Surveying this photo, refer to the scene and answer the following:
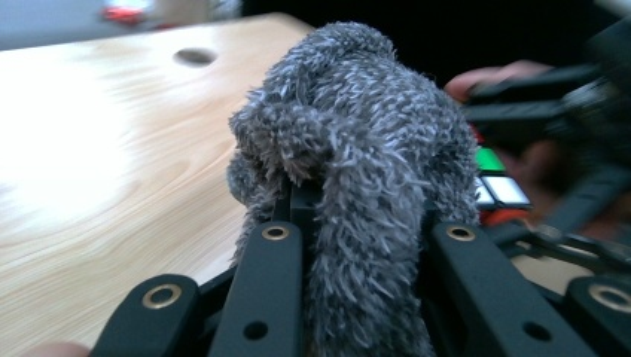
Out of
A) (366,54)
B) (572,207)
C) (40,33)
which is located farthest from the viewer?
(40,33)

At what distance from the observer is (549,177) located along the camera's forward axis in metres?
0.188

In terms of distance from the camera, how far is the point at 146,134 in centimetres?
29.4

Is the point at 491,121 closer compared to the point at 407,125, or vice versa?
the point at 407,125

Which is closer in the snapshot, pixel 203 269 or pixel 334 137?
pixel 334 137

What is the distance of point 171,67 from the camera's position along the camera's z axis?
38.9cm

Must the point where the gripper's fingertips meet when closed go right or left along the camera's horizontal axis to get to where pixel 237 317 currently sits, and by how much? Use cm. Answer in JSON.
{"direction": "left", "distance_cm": 2.2}

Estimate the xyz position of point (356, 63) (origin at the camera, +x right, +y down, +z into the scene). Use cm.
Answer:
(1.3, -3.5, 9.9)

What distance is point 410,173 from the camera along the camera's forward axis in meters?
0.074

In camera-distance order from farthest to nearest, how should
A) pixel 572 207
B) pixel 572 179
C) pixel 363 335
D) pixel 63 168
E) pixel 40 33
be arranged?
1. pixel 40 33
2. pixel 63 168
3. pixel 572 179
4. pixel 572 207
5. pixel 363 335

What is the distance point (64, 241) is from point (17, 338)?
5.8 centimetres

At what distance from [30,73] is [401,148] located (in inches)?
15.66

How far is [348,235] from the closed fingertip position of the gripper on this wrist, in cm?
4.2

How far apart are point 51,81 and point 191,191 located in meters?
0.202

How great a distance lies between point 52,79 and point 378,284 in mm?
391

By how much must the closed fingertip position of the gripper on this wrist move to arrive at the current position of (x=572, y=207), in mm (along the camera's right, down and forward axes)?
(99, 5, 22)

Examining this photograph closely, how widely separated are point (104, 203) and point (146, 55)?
0.242 metres

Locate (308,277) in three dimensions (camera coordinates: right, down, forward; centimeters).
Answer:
(-0.2, 2.3, 7.7)

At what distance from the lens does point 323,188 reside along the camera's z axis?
0.079 m

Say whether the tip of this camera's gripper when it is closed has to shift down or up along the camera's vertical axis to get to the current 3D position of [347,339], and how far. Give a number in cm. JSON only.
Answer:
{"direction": "down", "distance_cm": 2.8}

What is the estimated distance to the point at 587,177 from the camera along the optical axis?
14.2 centimetres

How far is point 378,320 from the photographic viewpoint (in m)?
0.071

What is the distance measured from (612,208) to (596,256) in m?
0.024

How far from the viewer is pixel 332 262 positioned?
0.073 m

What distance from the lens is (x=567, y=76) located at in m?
0.164

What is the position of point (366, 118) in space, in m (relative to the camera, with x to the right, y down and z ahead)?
(0.013, -0.016, 0.084)
